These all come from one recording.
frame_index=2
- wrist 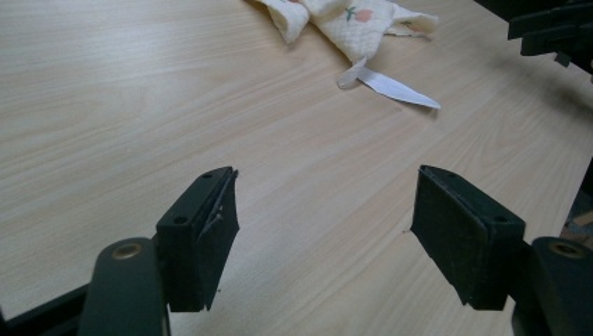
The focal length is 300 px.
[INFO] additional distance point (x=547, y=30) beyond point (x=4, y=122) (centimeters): 15.2
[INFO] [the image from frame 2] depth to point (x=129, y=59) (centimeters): 21.0
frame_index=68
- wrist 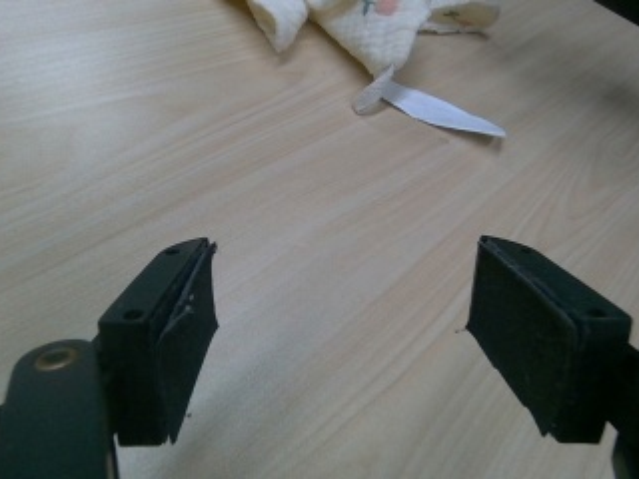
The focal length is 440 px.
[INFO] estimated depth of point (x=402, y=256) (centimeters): 20.0
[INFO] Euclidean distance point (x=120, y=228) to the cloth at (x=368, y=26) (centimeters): 19.8
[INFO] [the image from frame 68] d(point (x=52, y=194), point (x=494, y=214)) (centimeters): 21.0
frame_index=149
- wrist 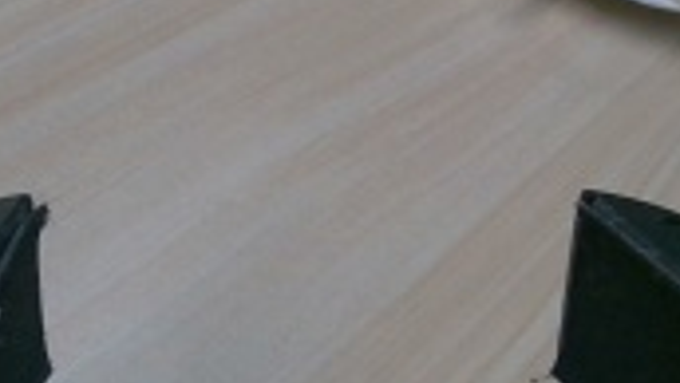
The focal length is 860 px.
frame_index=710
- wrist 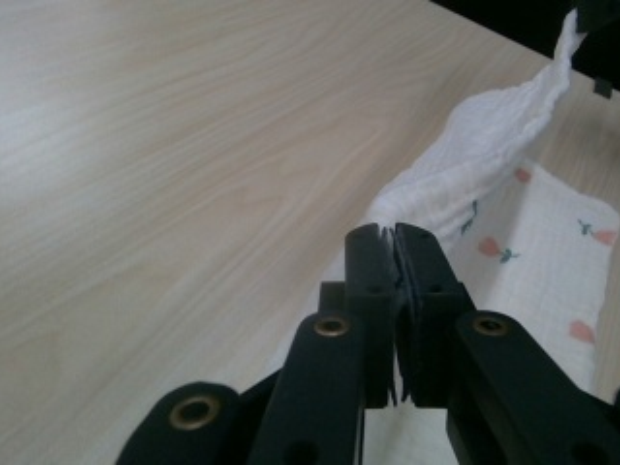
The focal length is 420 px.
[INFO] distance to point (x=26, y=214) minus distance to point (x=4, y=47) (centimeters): -9.0
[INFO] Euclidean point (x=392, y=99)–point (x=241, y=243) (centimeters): 20.6
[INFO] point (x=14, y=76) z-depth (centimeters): 29.8
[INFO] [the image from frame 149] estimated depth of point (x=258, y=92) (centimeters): 20.6
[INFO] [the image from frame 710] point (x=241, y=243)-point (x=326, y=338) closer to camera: point (x=326, y=338)
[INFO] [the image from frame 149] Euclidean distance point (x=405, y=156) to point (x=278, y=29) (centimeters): 4.7
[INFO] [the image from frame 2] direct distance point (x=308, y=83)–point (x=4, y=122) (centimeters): 19.2
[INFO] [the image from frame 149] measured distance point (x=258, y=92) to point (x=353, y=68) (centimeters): 2.8
